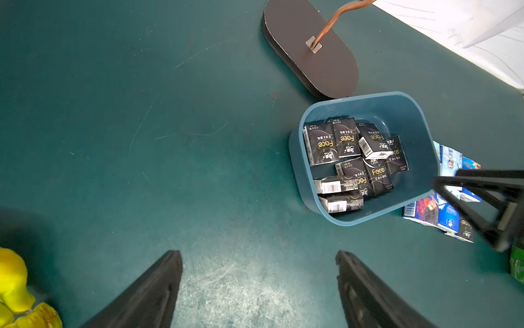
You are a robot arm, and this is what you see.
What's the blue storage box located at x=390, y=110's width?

Approx. 16.5 cm.

